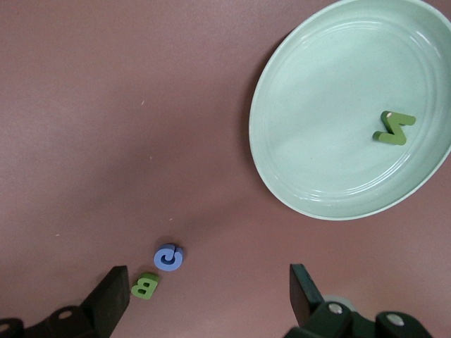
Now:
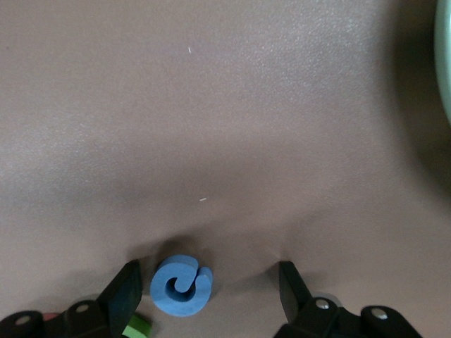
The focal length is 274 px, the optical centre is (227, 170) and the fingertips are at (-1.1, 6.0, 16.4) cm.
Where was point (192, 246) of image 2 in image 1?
[170, 239]
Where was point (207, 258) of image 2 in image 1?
[178, 243]
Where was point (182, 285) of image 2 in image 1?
[168, 257]
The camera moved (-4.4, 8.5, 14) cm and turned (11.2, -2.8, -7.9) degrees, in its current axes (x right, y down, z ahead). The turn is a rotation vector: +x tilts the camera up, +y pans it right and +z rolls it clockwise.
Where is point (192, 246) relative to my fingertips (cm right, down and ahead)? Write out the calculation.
Match in image 1: (170, 239)
Lens distortion: small
With the camera's turn undone = (170, 239) rotated by (-11.2, 2.8, 7.9) degrees = (167, 290)
Parallax in y = 290 − 246 = 44 px
Pixels from centre = 290 − 170 = 120 px
Depth = (focal length × move down − pixels from centre × move ahead) ÷ parallax = (274 × 8.5 − 120 × 14) ÷ 44 = (2329 − 1680) ÷ 44 = 649 ÷ 44 = 14.8 cm
Right of the camera = (x − centre x) × depth ÷ focal length = (192 − 227) × 14.8 ÷ 274 = -1.9 cm
Down from the camera = (y − centre y) × depth ÷ focal length = (246 − 170) × 14.8 ÷ 274 = 4.1 cm
Offset = (right, down, depth) − fingertips = (-1.9, 4.1, 14.8) − (-1.1, 6.0, 16.4) = (-0.8, -1.9, -1.6) cm
Would closing now pinch that exact spot? no
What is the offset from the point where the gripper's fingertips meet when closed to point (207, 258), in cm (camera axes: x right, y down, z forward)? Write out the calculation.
Match in image 1: (178, 243)
Lens distortion: small
With the camera's turn undone = (178, 243) rotated by (-11.2, 2.8, 7.9) degrees = (175, 296)
Parallax in y = 296 − 258 = 38 px
Pixels from centre = 296 − 170 = 126 px
Depth = (focal length × move down − pixels from centre × move ahead) ÷ parallax = (274 × 8.5 − 126 × 14) ÷ 38 = (2329 − 1764) ÷ 38 = 565 ÷ 38 = 14.9 cm
Right of the camera = (x − centre x) × depth ÷ focal length = (207 − 227) × 14.9 ÷ 274 = -1.1 cm
Down from the camera = (y − centre y) × depth ÷ focal length = (258 − 170) × 14.9 ÷ 274 = 4.8 cm
Offset = (right, down, depth) − fingertips = (-1.1, 4.8, 14.9) − (-1.1, 6.0, 16.4) = (0.0, -1.2, -1.5) cm
Would closing now pinch that exact spot? maybe
